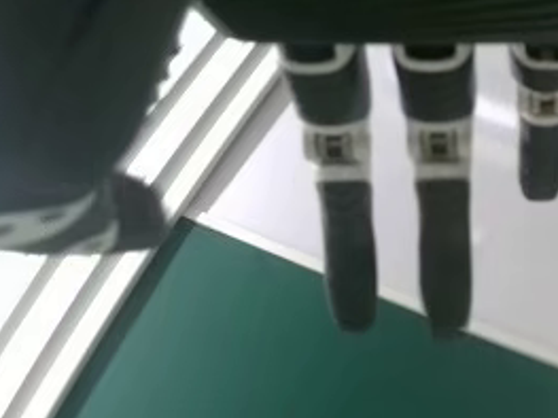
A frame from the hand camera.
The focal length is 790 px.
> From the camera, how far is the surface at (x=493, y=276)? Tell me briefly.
About 28.0 in.
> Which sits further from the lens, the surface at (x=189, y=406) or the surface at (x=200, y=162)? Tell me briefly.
the surface at (x=200, y=162)
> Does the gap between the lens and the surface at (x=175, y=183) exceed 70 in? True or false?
false
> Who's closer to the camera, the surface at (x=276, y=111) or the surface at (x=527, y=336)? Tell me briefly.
That's the surface at (x=527, y=336).
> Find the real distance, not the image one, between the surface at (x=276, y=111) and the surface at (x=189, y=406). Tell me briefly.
~12.8 in
